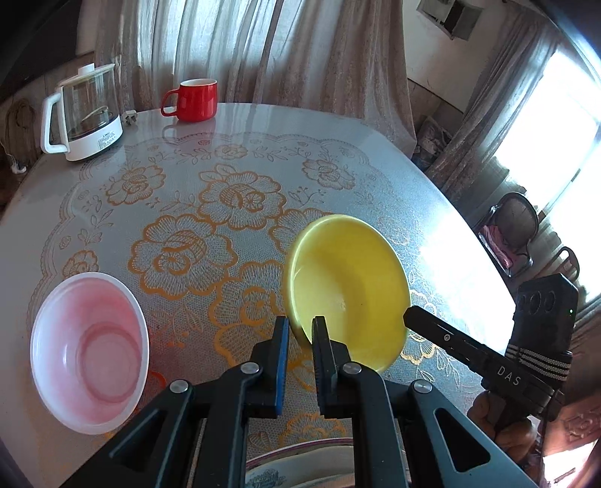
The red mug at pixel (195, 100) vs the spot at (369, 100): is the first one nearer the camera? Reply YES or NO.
YES
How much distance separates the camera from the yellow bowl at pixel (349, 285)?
~0.190 m
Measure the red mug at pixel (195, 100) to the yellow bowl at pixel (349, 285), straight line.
~0.445 m
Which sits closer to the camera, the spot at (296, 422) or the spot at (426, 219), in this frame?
The spot at (296, 422)
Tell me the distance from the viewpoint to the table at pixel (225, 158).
~0.322 m
